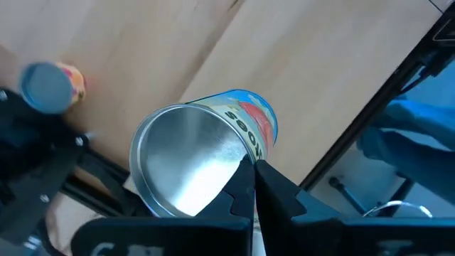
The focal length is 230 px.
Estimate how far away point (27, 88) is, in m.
0.285
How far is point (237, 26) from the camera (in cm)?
26.2
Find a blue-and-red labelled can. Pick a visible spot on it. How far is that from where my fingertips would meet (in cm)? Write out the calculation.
Where the fingertips would meet: pixel (250, 170), depth ~ 11.0 cm
Blue-and-red labelled can: pixel (52, 85), depth ~ 28.7 cm
Forward = object depth - fingertip depth = 28.7 - 11.0 = 17.7 cm
Right of the fingertips ~ -23.2 cm
Down from the fingertips ~ -7.5 cm
Total distance = sqrt(forward**2 + right**2 + down**2) = sqrt(17.7**2 + (-23.2)**2 + (-7.5)**2) = 30.1 cm
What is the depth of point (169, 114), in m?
0.124
